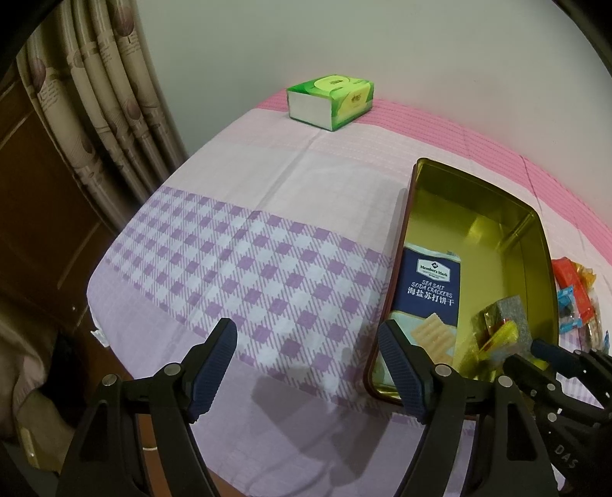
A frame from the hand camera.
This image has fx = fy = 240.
Which is nearer to us in this shot, the spot at column 400, row 72 or the blue soda cracker pack located at column 431, row 294? Looks like the blue soda cracker pack located at column 431, row 294.
Which is nearer to us in this shot, the spot at column 168, row 215 or the spot at column 465, row 386? Looks like the spot at column 465, row 386.
Which is nearer to us in this shot, the spot at column 275, row 311 or the spot at column 324, row 112? Looks like the spot at column 275, row 311.
Which is nearer to us in this shot, the green tissue box located at column 331, row 100 or the spot at column 372, row 379? Looks like the spot at column 372, row 379.
does the spot at column 222, row 424 exceed 65 millimeters in distance from the camera
Return a boolean. true
Please determine how far apart the blue soda cracker pack located at column 431, row 294 and the green tissue box located at column 331, row 100 are. (in millimeters) Looks like 321 millimeters.
